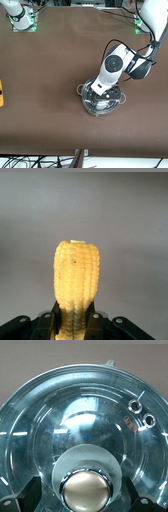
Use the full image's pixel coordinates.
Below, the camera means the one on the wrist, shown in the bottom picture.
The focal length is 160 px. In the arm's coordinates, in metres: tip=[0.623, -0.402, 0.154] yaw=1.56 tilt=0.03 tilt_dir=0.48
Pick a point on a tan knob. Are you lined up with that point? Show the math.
Tan knob: pixel (85, 492)
Going straight down, the gripper lands at: (81, 481)
Error right in the picture ≈ 0.005 m
Error up in the picture ≈ 0.008 m, ignoring height (the point only appears below the landing spot because of the viewpoint)
Picture right, in the arm's axes = (cos(yaw), sin(yaw)) = (cos(1.56), sin(1.56)) = (0.011, 1.000)
Picture up, in the arm's axes = (-sin(yaw), cos(yaw)) = (-1.000, 0.011)
Move = error right × picture right + error up × picture up = 0.005 × (0.011, 1.000) + 0.008 × (-1.000, 0.011) = (-0.008, 0.005) m
Target = tip + move = (0.623, -0.402) + (-0.008, 0.005) = (0.615, -0.397) m
Distance to move = √((-0.008)² + 0.005²) = 0.009 m
Lined up (within 0.02 m)? 0.009 < 0.02, so yes
